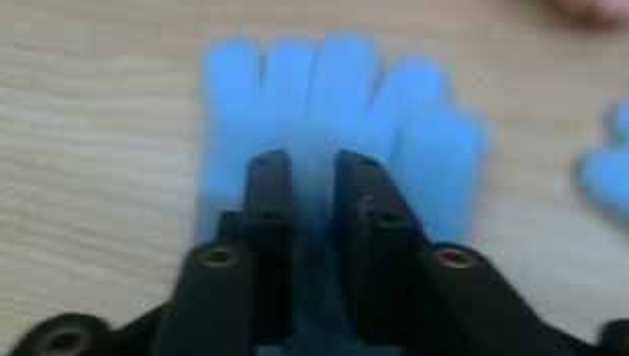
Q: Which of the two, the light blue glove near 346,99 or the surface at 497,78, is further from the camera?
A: surface at 497,78
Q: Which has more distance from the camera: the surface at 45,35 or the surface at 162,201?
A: surface at 45,35
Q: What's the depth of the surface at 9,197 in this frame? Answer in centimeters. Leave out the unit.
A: 13
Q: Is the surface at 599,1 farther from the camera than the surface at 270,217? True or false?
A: True
